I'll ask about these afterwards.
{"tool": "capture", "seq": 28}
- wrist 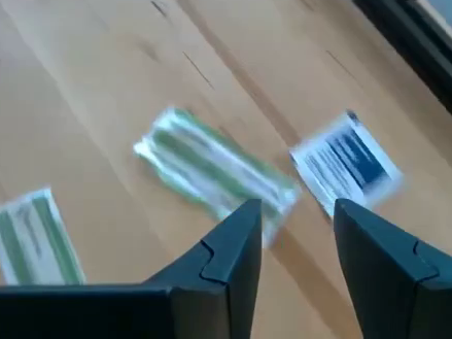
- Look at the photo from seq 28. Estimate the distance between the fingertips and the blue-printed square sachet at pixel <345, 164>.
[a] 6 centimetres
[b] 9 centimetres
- b
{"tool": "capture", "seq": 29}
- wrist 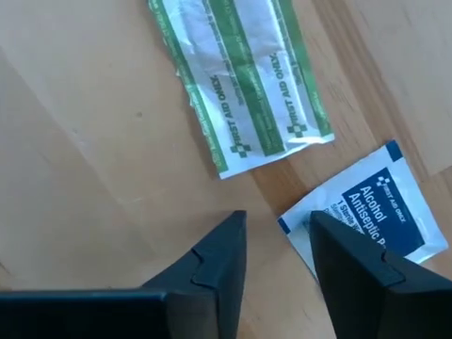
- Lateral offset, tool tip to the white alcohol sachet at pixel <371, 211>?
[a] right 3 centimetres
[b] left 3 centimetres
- a
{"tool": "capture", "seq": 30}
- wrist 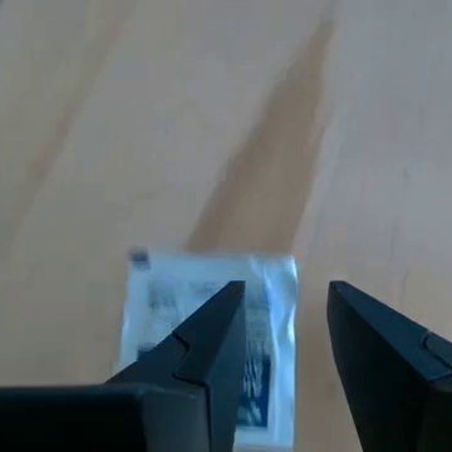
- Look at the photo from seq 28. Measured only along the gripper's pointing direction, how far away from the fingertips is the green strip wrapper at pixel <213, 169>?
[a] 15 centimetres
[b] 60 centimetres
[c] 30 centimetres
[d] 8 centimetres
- d
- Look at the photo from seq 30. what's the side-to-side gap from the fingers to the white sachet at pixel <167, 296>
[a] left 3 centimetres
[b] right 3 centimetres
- a
